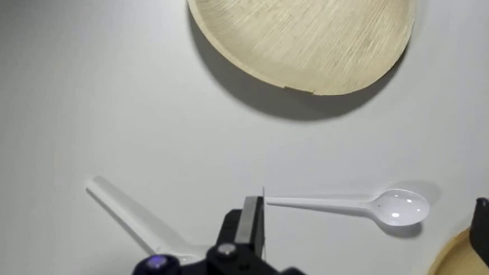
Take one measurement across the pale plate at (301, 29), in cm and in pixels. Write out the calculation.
Actual size ≈ 22.8 cm
Edges: (199, 28), (412, 28)
Apparent size = 412 - 199 = 213 px
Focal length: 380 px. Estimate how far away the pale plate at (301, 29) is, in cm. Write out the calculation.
Distance from the camera = focal length · actual size / apparent size = 380 · 22.8 / 213 = 40.7 cm
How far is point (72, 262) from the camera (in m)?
0.35
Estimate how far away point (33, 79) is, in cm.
38.0
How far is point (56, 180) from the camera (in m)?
0.37
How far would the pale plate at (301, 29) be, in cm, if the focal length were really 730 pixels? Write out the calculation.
Distance from the camera = focal length · actual size / apparent size = 730 · 22.8 / 213 = 78.1 cm
